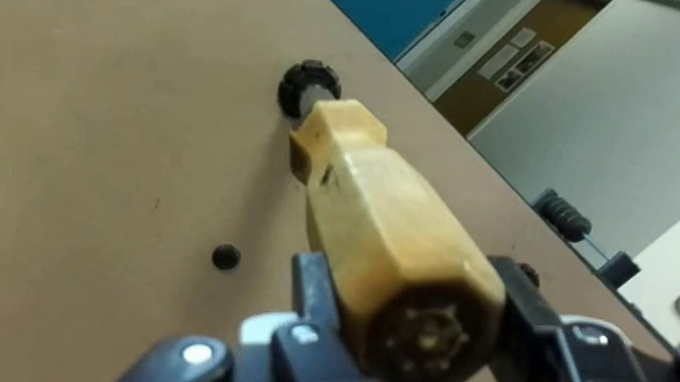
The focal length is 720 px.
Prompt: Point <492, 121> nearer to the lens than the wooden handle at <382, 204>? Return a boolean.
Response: False

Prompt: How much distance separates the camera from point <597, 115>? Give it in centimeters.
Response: 356.2 centimeters

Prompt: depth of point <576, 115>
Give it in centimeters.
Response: 367.6 centimeters

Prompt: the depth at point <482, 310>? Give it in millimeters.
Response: 144 millimeters

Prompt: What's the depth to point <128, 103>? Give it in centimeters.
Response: 29.7 centimeters

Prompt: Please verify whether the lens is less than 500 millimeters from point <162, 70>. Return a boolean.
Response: True

